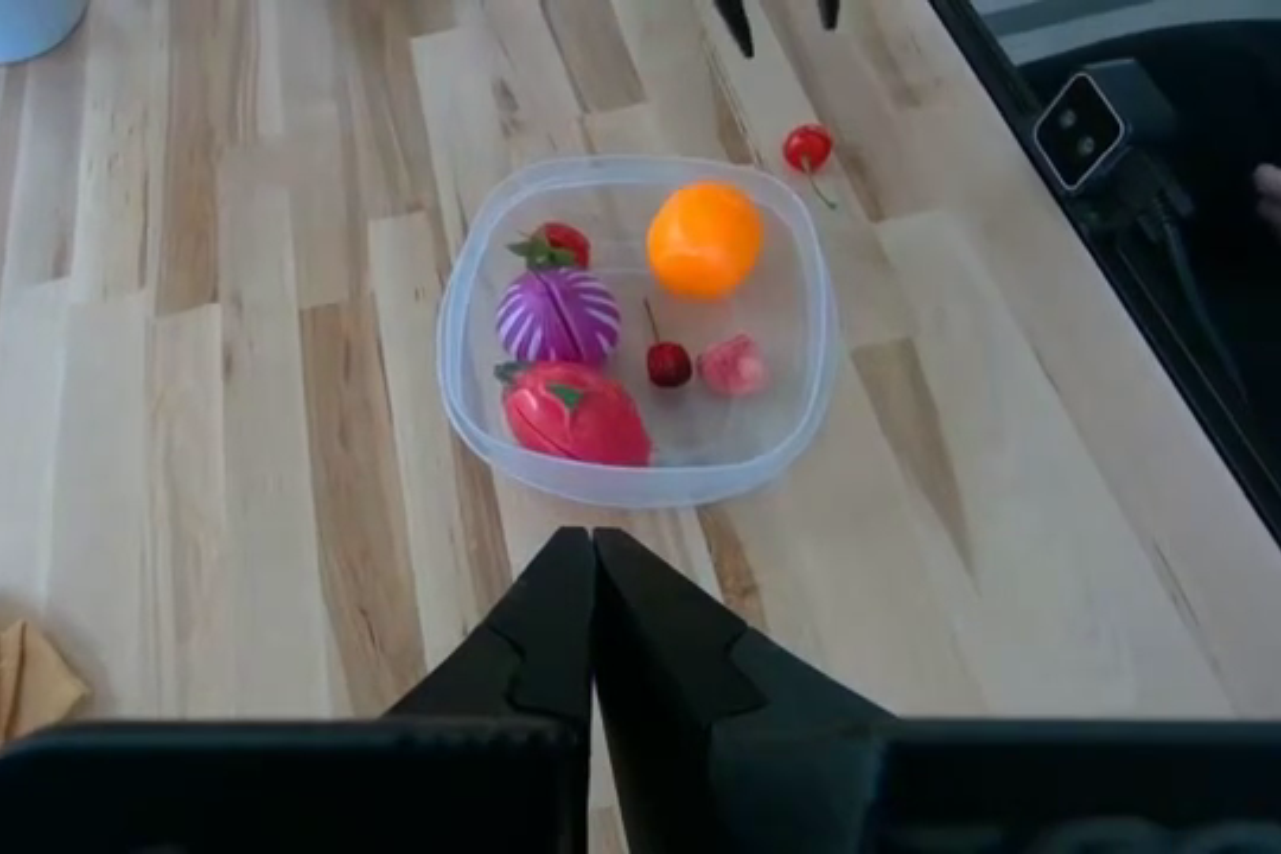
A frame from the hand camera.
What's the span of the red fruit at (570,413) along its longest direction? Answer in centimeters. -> 6.0 centimetres end to end.
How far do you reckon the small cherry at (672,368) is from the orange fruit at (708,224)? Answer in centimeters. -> Straight line: 6.9 centimetres.
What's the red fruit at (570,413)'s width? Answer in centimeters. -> It's about 4.1 centimetres across.
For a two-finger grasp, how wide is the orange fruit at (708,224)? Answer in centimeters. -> roughly 5.3 centimetres
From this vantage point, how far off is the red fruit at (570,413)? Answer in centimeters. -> It's 33.1 centimetres away.
